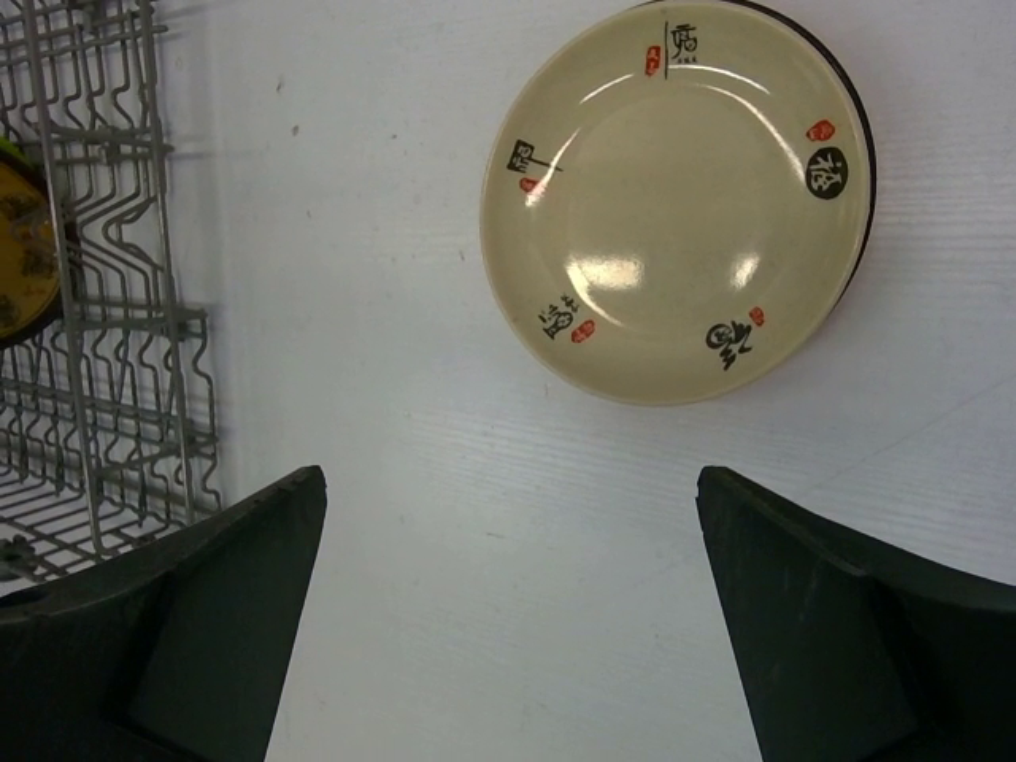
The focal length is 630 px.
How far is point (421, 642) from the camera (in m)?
0.37
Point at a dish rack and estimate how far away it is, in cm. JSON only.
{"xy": [107, 396], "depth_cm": 47.4}
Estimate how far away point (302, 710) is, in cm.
43.4
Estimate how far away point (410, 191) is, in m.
0.32
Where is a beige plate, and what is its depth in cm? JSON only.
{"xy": [678, 191], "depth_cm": 24.7}
